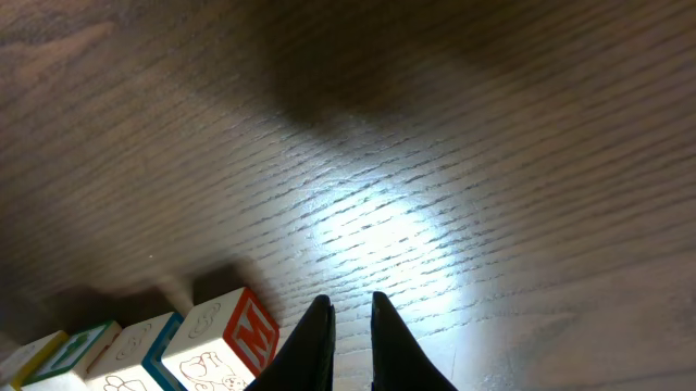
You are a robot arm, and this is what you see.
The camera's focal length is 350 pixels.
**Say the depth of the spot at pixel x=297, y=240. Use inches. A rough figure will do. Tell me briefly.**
The camera is 6 inches from the spot at pixel x=297, y=240.

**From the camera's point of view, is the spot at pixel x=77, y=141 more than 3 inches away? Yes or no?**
Yes

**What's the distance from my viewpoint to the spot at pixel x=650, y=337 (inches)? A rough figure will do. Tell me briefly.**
Approximately 6 inches.

